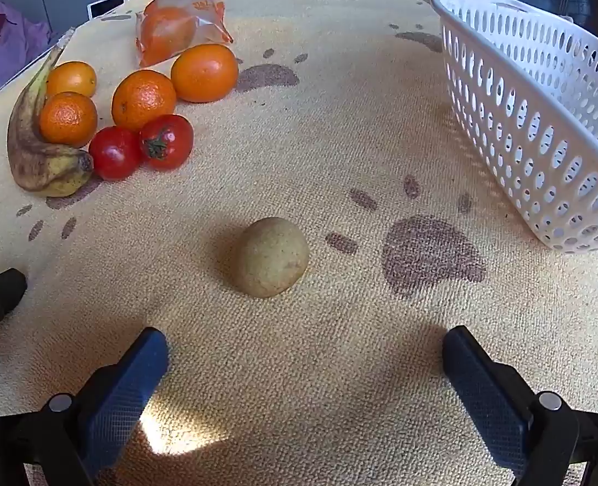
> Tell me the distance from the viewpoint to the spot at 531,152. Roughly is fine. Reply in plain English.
It's roughly 10 cm from the lens.
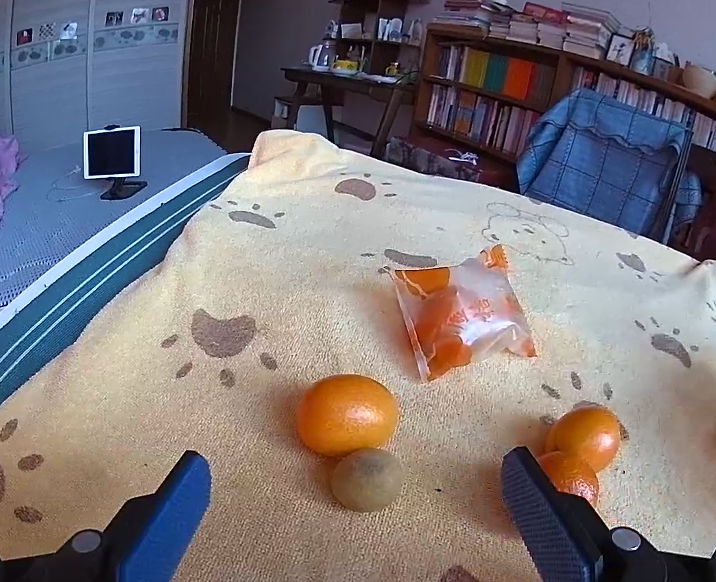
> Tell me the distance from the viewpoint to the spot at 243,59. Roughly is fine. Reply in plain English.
It's roughly 455 cm from the lens.
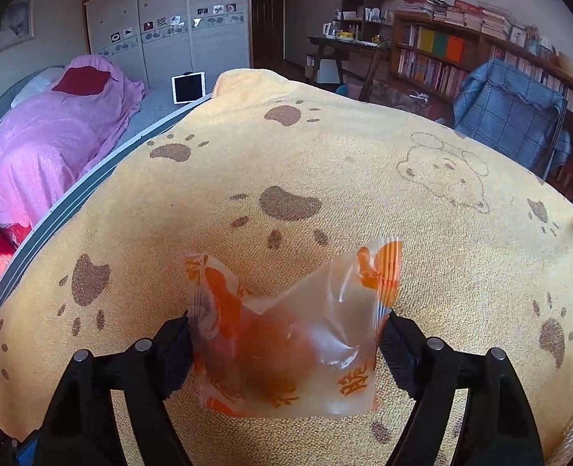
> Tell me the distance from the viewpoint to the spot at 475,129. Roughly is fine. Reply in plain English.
It's roughly 82 cm from the lens.
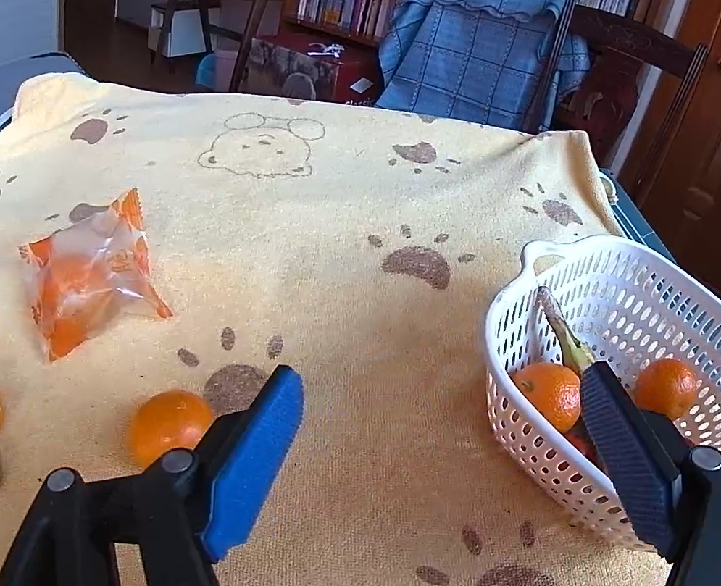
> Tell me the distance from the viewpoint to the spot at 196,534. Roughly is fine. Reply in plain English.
It's roughly 6 cm from the lens.
